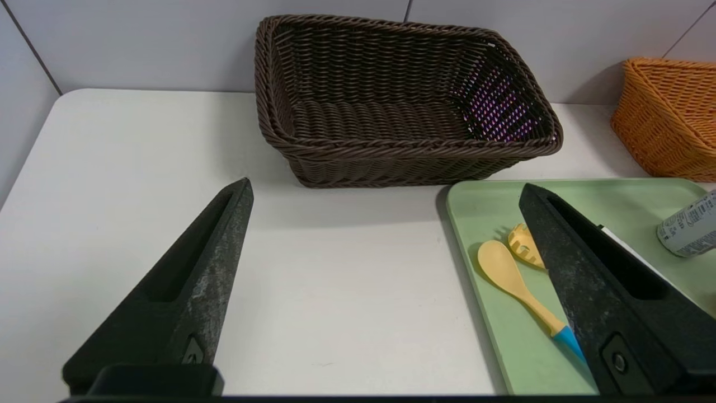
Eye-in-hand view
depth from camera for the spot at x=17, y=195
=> Estimated at 33.6 centimetres.
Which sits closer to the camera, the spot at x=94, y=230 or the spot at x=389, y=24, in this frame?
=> The spot at x=94, y=230 is closer.
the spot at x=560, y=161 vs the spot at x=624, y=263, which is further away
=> It's the spot at x=560, y=161.
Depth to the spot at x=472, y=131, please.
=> The depth is 46.7 centimetres.
